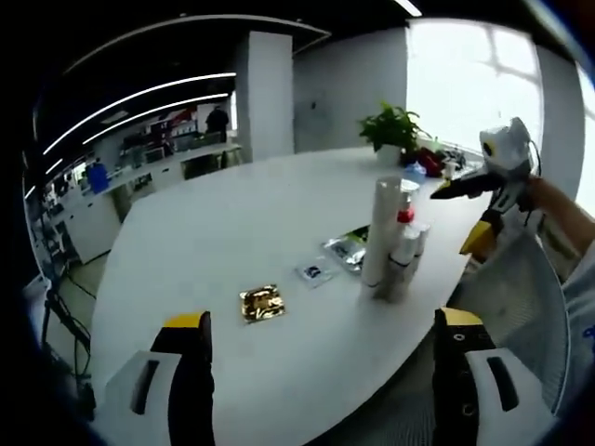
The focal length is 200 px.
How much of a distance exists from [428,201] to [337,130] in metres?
2.612

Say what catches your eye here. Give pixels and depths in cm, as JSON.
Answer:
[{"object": "potted plant", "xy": [390, 131], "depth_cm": 87.3}, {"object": "red collar", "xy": [406, 215], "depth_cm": 24.0}, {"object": "table", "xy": [232, 214], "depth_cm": 52.7}, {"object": "tall white tube", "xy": [383, 223], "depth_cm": 21.0}]

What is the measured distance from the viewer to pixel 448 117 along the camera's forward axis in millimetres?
1563

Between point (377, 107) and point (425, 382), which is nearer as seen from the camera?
point (425, 382)

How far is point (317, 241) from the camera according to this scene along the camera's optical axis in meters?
0.414

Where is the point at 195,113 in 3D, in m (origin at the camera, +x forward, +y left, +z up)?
(3.735, 3.153, 3.004)

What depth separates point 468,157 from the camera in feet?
5.044

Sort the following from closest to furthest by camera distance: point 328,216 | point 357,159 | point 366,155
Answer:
point 328,216 < point 357,159 < point 366,155

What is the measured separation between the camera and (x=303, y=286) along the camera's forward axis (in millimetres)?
306

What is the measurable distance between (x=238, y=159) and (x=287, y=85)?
1.357 metres

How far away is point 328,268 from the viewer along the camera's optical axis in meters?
0.342

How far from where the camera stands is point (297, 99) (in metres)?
3.046

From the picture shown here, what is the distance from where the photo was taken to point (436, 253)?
1.201ft

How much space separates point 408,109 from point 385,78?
0.533 metres

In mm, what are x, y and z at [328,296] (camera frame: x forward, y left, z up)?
(288, -18, -103)

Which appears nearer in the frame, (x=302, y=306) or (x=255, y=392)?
(x=255, y=392)

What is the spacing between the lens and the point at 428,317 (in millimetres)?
239

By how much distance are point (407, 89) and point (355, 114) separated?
888mm
